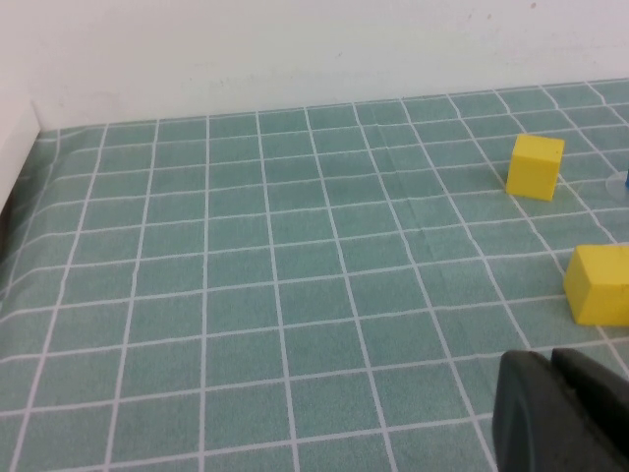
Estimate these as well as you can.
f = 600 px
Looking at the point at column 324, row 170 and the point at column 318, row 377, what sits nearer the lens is the point at column 318, row 377.
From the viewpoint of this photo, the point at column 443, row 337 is 377 mm away.
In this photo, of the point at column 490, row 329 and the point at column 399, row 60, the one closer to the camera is the point at column 490, row 329.
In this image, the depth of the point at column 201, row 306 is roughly 406 mm.
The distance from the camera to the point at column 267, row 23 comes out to 580 mm.
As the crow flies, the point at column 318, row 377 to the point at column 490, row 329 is 115 mm.
